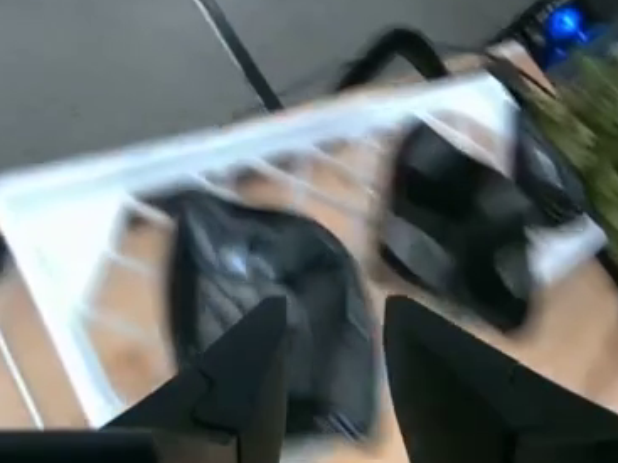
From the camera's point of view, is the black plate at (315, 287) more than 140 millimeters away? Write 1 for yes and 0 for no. 1
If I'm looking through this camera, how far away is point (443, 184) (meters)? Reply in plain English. From where the picture was taken, point (443, 184) is about 0.280 meters away.
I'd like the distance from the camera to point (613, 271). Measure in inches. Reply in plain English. Looking through the camera, point (613, 271) is about 26.0 inches away.
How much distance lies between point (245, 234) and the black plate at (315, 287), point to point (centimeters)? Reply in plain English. The direct distance between point (245, 234) and the black plate at (315, 287) works out to 3.4 centimeters.
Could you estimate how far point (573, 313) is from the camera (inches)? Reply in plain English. Point (573, 313) sits 23.2 inches from the camera.
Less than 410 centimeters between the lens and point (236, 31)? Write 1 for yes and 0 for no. 1
